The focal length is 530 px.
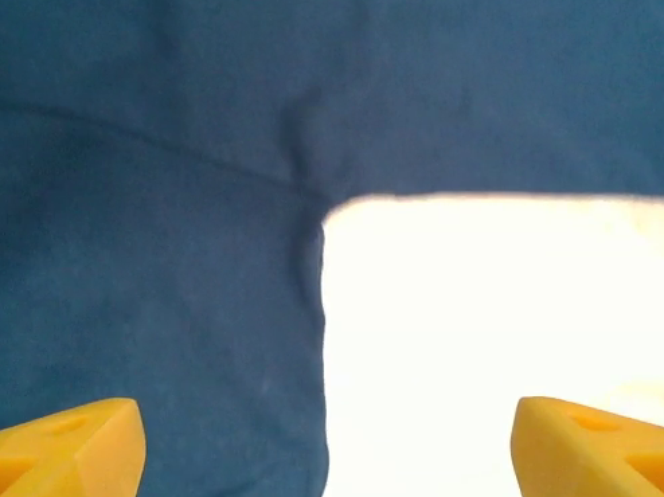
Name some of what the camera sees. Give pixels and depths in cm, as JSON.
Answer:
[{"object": "t-shirt", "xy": [104, 238], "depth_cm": 16.0}]

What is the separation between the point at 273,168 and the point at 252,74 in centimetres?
3.3

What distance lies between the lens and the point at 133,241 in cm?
16.5

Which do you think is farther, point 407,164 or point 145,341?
point 407,164

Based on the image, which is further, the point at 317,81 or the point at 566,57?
the point at 566,57

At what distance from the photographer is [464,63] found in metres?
0.23

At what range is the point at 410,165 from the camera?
0.22m

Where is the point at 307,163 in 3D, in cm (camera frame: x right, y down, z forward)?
(-0.9, -3.2, 19.4)

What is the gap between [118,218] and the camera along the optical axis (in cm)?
16.1

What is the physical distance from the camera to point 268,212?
0.614 feet

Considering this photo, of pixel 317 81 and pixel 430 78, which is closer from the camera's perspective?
pixel 317 81

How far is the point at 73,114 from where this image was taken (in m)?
0.15

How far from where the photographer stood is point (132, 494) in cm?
9.2

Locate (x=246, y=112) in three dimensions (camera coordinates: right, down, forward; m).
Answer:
(-0.030, -0.047, 0.181)

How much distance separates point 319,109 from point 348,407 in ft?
0.39

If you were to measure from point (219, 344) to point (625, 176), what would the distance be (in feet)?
0.76

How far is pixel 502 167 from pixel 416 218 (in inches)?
2.07

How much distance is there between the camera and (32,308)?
15.3 centimetres
